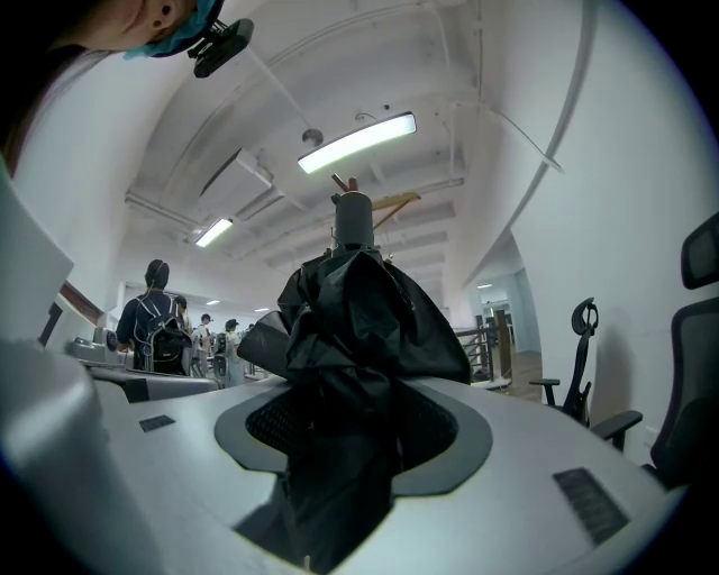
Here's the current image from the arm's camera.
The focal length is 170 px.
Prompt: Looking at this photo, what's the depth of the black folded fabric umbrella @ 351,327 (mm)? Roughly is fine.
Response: Around 92 mm.

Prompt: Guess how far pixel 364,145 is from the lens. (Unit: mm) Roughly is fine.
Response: Around 1309 mm.

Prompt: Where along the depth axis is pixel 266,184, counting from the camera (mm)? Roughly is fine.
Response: Around 1538 mm.

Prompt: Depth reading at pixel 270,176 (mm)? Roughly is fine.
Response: Around 1586 mm.

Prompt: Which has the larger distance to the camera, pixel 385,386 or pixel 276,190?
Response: Pixel 276,190.

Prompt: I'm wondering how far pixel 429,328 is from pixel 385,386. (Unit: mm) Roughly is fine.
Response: Around 44 mm.

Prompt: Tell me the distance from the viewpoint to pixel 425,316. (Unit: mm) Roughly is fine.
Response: Around 102 mm.

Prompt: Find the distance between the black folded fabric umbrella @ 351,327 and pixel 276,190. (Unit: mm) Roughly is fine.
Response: Around 2117 mm.

